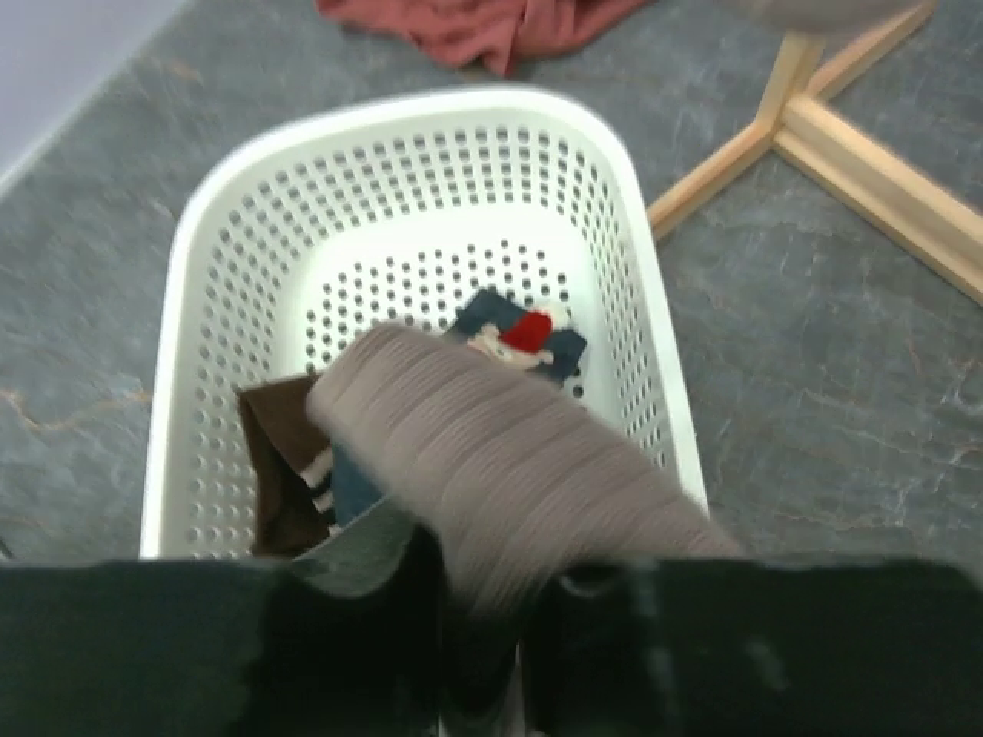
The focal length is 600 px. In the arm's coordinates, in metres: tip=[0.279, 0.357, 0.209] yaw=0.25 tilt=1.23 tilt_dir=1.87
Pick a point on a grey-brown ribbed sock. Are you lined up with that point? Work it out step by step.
Grey-brown ribbed sock: at (507, 476)
Going straight down, the gripper lands at: (480, 453)
Error right in the image: about 0.014 m
Error up in the image: about -0.017 m
Image right, in the arm's axes = (cos(yaw), sin(yaw)) = (cos(0.25), sin(0.25)) = (0.969, 0.247)
Image up, in the arm's axes = (-sin(yaw), cos(yaw)) = (-0.247, 0.969)
Move = error right * image right + error up * image up = 0.014 * (0.969, 0.247) + (-0.017) * (-0.247, 0.969) = (0.018, -0.013) m
Goal = tip + move = (0.279, 0.357) + (0.018, -0.013) = (0.297, 0.344) m
Distance to move = sqrt(0.018^2 + (-0.013)^2) = 0.022 m
Lined up (within 0.02 m)? 0.022 >= 0.02, so no
